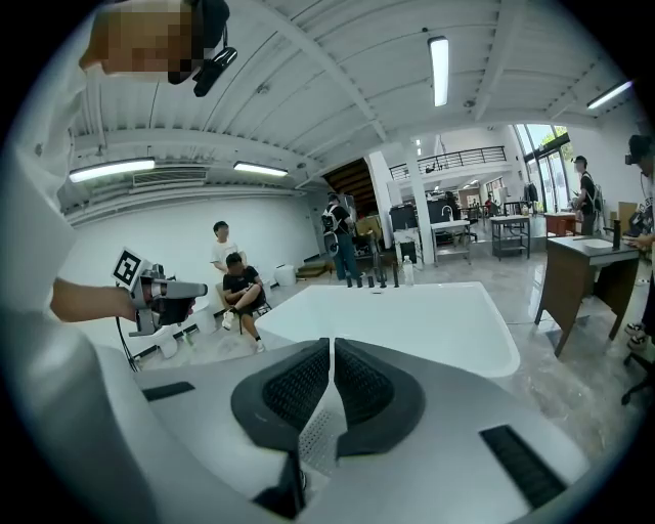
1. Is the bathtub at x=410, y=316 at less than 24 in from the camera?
No
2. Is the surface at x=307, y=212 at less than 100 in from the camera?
No
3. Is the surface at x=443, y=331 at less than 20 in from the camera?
No
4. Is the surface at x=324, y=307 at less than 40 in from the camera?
No
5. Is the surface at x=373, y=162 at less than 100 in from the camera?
No
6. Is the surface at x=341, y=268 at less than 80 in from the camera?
No
